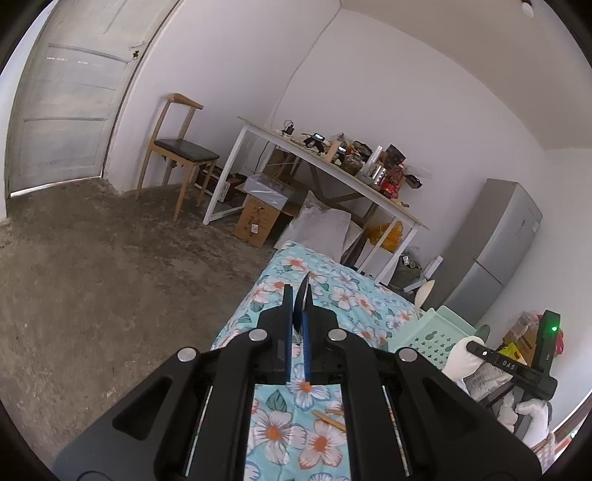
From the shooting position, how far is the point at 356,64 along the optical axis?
6.490 feet

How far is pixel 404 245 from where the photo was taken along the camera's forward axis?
1.13 meters

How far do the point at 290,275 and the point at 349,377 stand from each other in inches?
16.24

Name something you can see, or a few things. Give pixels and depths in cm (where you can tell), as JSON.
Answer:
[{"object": "metal spoon", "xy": [304, 296], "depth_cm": 10.7}, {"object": "floral tablecloth", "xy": [344, 296], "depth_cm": 45.8}, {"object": "grey fridge", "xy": [496, 252]}]

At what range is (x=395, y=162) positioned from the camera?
187.4 centimetres

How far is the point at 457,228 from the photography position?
2.11 meters

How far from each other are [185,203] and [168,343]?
112.4 centimetres

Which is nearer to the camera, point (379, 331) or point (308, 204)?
point (379, 331)

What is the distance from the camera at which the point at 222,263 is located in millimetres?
1183

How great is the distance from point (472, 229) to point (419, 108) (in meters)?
1.40

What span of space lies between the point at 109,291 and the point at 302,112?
7.876ft

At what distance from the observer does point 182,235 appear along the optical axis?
3.898 feet

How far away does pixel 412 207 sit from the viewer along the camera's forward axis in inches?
85.91

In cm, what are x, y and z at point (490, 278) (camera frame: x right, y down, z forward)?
(187.4, 41.1, 158.2)

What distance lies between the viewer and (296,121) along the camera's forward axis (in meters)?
2.30

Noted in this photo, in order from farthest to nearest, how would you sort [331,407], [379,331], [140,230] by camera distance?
[140,230], [379,331], [331,407]

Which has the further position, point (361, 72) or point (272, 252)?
point (361, 72)

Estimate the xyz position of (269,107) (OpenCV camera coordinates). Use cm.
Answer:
(-30.7, -142.4, 223.0)
